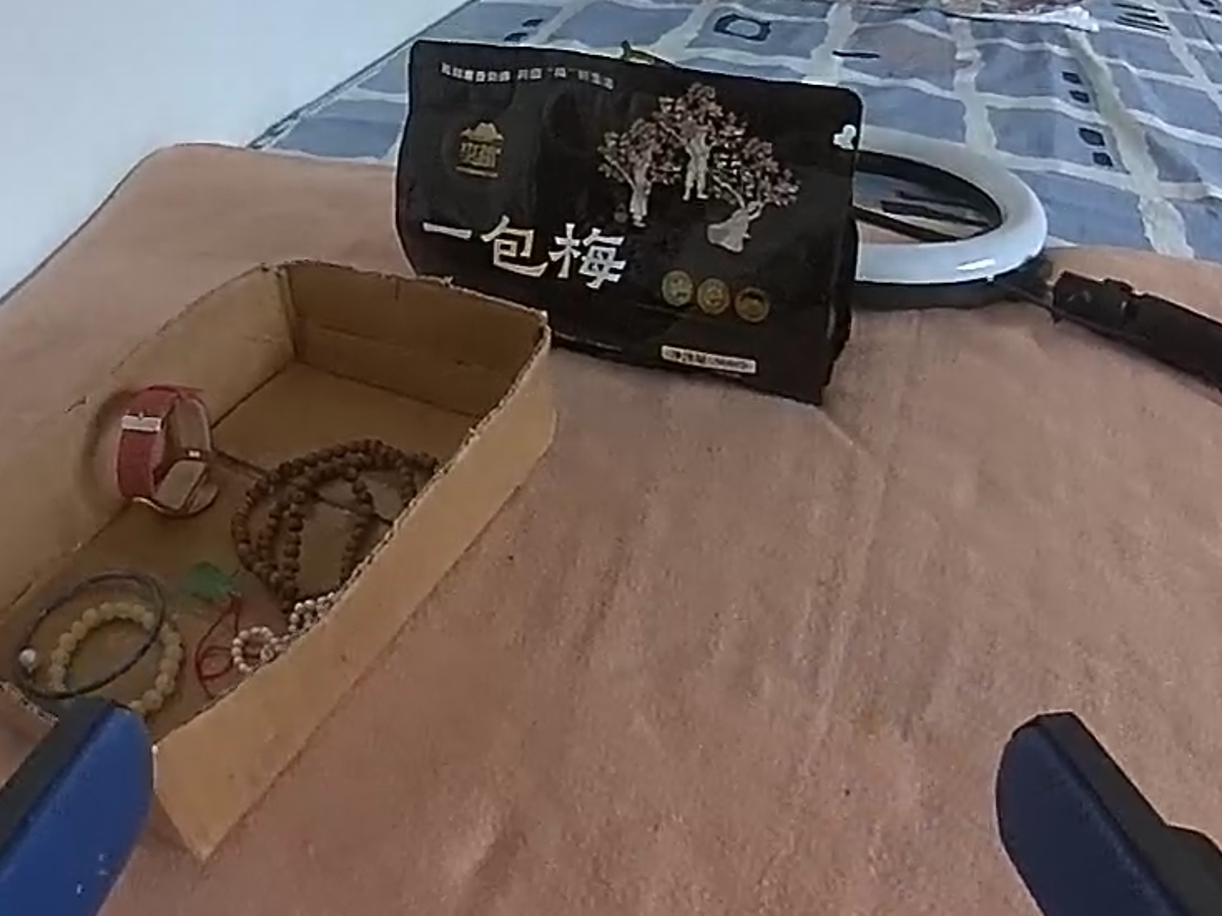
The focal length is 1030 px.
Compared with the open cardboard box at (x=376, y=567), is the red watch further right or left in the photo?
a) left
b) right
a
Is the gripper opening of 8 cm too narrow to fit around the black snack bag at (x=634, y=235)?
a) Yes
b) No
a
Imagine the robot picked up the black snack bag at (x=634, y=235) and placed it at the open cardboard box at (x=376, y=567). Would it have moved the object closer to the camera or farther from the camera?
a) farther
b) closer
b
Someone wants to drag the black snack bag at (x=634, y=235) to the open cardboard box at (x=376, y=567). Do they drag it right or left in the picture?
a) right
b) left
b
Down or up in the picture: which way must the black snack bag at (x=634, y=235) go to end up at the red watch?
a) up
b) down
b
